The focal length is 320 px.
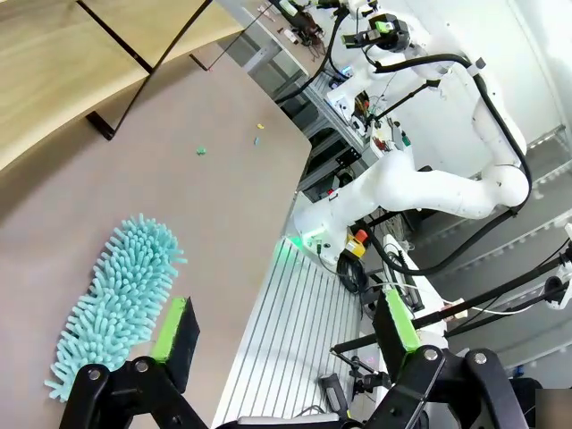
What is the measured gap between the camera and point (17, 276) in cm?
30.1

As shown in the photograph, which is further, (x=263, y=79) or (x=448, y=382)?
(x=263, y=79)

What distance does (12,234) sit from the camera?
314 mm

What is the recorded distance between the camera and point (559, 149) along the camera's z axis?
9.733 ft

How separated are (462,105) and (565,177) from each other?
59.58 inches

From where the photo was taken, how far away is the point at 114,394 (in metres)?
0.08

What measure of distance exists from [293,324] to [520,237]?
3.03 m

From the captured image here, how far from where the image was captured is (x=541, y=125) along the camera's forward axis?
308.9 centimetres

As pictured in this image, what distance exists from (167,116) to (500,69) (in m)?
3.71

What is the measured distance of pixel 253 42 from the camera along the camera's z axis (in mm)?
3343

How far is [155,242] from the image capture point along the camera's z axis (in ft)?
1.47

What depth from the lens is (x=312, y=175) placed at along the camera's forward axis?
7.539ft

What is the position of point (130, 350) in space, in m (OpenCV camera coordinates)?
(-0.209, 0.177, 0.379)

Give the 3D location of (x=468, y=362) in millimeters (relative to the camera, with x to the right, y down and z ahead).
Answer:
(58, 45, 85)

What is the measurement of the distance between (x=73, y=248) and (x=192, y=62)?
23.70 inches

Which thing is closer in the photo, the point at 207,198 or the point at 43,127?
the point at 43,127

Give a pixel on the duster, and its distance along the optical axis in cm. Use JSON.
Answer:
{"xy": [117, 304], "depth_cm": 36.7}

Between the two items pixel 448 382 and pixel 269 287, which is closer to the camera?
pixel 448 382
